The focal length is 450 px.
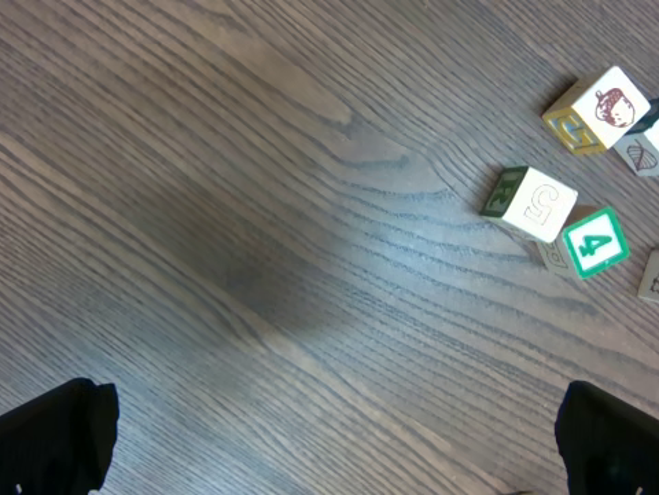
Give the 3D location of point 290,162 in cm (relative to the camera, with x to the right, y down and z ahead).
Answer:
(-2.2, -4.7, 24.6)

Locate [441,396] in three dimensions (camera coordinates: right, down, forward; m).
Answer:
(0.067, 0.089, 0.268)

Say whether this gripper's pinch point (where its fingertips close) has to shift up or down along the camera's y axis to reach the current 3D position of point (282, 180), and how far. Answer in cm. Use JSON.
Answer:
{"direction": "up", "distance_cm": 7.1}

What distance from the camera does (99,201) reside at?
240 millimetres

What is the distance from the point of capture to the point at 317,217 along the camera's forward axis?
25.0 centimetres

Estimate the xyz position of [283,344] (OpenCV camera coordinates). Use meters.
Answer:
(-0.027, 0.056, 0.257)

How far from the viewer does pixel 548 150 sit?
0.26 m

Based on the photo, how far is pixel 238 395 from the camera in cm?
25.8

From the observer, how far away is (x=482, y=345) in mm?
266

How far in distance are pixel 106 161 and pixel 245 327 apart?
4.67 inches

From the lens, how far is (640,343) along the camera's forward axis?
0.27 metres

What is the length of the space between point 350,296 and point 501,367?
0.335 feet

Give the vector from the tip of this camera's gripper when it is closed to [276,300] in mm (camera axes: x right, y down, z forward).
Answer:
(-27, -4, 158)

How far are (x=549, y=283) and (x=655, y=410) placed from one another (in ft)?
0.36

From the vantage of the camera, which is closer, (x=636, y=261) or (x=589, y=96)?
(x=589, y=96)

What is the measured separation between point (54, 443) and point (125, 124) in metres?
0.20

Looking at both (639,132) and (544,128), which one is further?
(544,128)

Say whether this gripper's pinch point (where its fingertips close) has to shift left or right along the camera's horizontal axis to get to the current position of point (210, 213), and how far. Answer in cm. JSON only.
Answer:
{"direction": "left", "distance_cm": 6.3}

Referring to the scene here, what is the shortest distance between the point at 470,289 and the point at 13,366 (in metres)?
0.27

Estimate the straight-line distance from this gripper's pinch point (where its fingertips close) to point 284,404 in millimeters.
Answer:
177

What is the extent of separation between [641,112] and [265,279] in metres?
0.21

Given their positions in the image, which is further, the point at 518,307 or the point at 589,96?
the point at 518,307

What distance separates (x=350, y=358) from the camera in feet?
0.85

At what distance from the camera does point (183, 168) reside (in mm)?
242

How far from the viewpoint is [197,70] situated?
23.7cm
